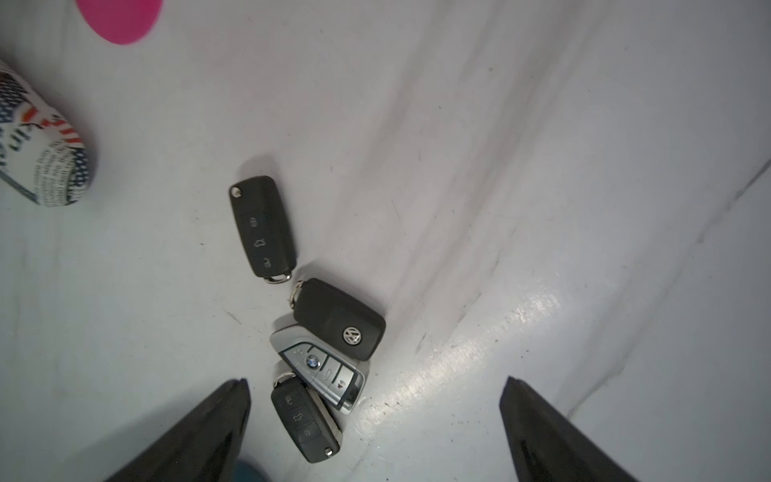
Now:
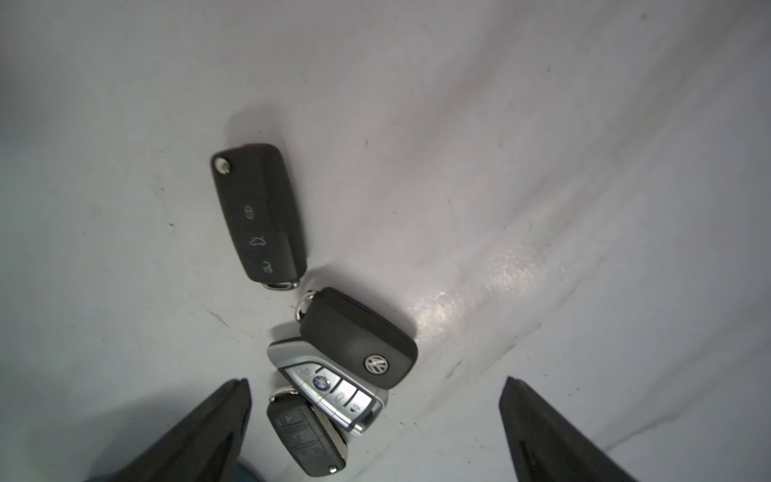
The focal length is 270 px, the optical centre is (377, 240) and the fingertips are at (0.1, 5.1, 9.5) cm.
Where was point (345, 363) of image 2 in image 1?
[329, 338]
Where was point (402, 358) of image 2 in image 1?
[373, 328]
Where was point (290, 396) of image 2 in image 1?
[289, 379]
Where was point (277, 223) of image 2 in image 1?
[272, 227]
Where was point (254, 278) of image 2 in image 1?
[258, 274]
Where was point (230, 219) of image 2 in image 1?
[241, 230]
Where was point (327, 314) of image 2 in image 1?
[312, 297]
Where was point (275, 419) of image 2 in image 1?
[277, 401]
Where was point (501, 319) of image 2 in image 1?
[449, 292]
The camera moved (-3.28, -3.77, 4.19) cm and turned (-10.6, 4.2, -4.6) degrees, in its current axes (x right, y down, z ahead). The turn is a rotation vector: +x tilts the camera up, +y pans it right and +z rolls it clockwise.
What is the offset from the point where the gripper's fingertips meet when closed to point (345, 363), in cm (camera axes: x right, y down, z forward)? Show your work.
Match in image 1: (329, 338)
Lens distortion: small
Without the rotation = (329, 338) rotated by (10.6, -4.2, 4.6) degrees = (305, 281)
Shift in y = 281 - 363 = -82 px
Pixels from centre = 281 - 240 = 41 px
Depth = (focal length × move down - pixels from centre × move ahead) / shift = (270 × (-3.77) - 41 × 4.19) / (-82) = (-1017.9 - 171.79) / (-82) = -1189.69 / (-82) = 14.5 cm
Right of the camera ≈ -1.7 cm
Down from the camera ≈ 6.2 cm
From the fingertips = (right, down, depth) - fingertips = (-1.7, 6.2, 14.5) - (0.1, 5.1, 9.5) = (-1.8, 1.1, 5.0) cm
Between the fingers? no
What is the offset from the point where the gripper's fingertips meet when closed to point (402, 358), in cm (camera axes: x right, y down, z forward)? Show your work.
Match in image 1: (373, 328)
Lens distortion: small
Without the rotation = (373, 328) rotated by (10.6, -4.2, 4.6) degrees = (349, 274)
Shift in y = 274 - 358 = -84 px
Pixels from centre = 274 - 240 = 34 px
Depth = (focal length × move down - pixels from centre × move ahead) / shift = (270 × (-3.77) - 34 × 4.19) / (-84) = (-1017.9 - 142.46) / (-84) = -1160.36 / (-84) = 13.8 cm
Right of the camera ≈ 1.3 cm
Down from the camera ≈ 5.6 cm
From the fingertips = (right, down, depth) - fingertips = (1.3, 5.6, 13.8) - (0.1, 5.1, 9.5) = (1.2, 0.5, 4.3) cm
Between the fingers? no
